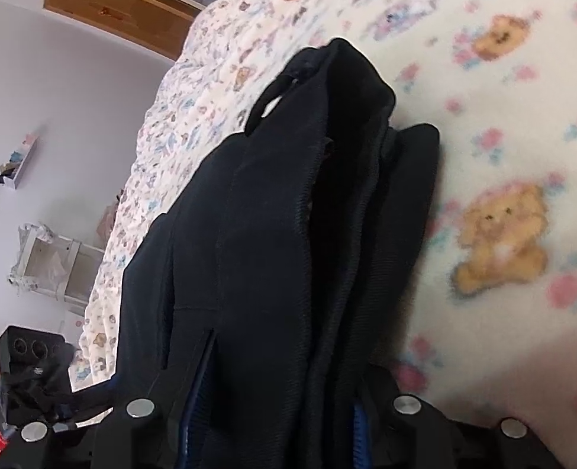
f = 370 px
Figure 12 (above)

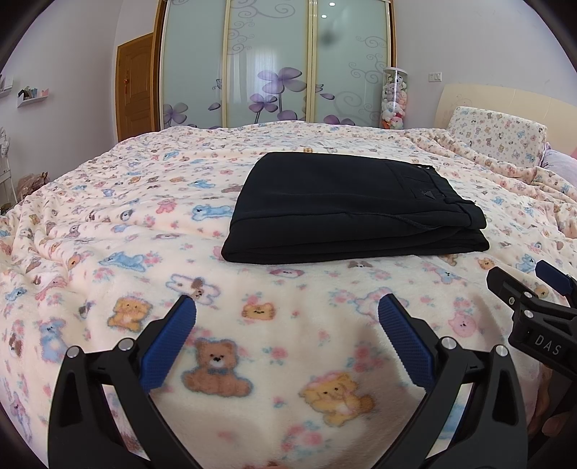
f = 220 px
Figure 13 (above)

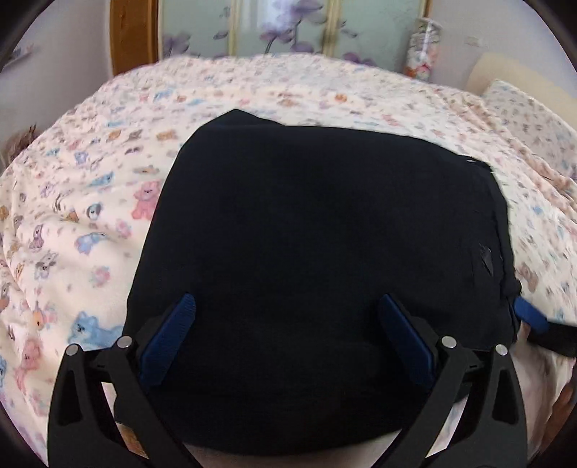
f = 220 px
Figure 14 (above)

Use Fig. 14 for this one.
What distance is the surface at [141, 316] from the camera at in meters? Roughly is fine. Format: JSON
{"result_m": 0.09}
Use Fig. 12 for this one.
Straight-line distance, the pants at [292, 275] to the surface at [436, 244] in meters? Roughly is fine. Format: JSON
{"result_m": 0.04}
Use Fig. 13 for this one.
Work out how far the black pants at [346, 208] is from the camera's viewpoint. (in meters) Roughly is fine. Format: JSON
{"result_m": 0.21}
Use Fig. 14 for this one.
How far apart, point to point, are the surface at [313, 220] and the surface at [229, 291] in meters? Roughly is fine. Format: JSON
{"result_m": 0.06}
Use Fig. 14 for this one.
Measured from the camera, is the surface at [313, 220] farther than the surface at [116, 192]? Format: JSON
{"result": false}
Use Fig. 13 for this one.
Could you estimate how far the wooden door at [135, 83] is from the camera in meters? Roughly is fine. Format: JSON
{"result_m": 1.91}
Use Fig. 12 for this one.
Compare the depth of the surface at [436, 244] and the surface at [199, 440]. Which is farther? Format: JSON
{"result": "surface at [436, 244]"}
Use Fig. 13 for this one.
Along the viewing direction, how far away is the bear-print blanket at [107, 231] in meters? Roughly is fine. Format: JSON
{"result_m": 0.21}
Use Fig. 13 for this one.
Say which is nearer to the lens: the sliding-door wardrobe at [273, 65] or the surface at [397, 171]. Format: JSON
{"result": "surface at [397, 171]"}
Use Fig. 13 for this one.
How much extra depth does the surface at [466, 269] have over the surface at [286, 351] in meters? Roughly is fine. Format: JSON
{"result_m": 0.08}
